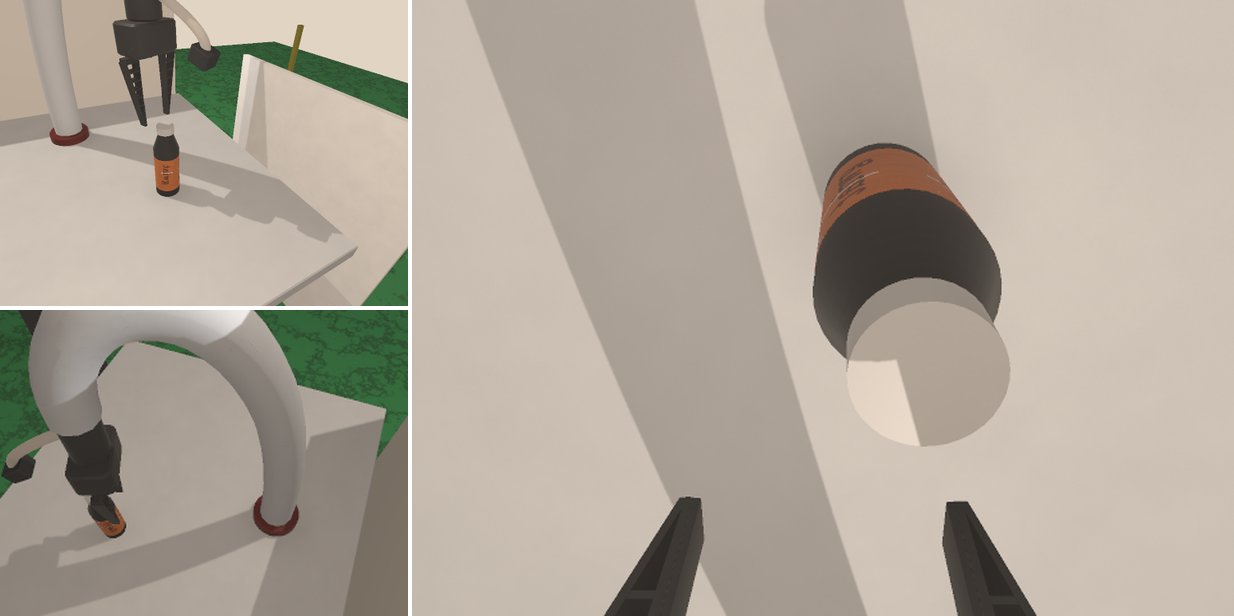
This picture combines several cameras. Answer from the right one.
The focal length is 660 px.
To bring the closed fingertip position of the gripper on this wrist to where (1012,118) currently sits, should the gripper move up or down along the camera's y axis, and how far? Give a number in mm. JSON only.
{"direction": "up", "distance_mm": 117}

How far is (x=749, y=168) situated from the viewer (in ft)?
0.83

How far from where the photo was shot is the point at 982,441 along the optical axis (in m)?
0.29

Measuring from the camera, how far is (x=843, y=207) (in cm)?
17.6

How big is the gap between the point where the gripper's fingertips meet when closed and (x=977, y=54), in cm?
17.3

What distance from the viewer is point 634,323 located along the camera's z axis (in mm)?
278

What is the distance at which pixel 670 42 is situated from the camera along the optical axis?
0.24 meters

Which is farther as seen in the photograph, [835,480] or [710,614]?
[710,614]

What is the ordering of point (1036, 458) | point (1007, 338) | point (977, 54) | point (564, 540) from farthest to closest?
1. point (564, 540)
2. point (1036, 458)
3. point (1007, 338)
4. point (977, 54)

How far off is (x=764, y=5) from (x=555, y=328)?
0.511ft

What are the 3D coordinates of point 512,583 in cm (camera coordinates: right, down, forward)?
(-15.7, 13.9, 33.3)

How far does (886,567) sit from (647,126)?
231mm

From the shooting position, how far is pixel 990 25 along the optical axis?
232mm

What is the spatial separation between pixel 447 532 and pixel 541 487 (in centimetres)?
5.7

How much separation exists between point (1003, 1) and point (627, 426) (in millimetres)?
229

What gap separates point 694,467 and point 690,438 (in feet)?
0.05

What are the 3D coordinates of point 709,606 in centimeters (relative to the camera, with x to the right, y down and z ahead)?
(-5.8, 15.2, 33.5)

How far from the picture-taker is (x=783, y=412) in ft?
0.96

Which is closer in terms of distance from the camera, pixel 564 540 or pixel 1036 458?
pixel 1036 458

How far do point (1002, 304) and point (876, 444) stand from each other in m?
0.08

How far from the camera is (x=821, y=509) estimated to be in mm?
310

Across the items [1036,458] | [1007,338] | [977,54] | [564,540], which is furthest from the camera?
[564,540]

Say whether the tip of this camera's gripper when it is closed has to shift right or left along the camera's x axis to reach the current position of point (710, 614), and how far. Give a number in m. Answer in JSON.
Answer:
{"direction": "left", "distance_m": 0.057}

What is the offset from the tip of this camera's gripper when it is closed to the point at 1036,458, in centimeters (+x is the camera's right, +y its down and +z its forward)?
(9.6, 2.1, 15.1)

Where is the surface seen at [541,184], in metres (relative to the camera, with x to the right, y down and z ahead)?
(-0.110, -0.048, 0.257)

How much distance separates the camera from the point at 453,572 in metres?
0.33

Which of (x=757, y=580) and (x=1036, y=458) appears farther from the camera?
(x=757, y=580)
